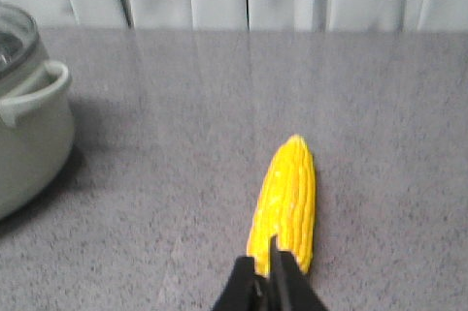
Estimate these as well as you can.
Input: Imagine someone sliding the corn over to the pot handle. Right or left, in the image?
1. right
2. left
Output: 2
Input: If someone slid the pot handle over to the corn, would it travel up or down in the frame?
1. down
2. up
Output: 1
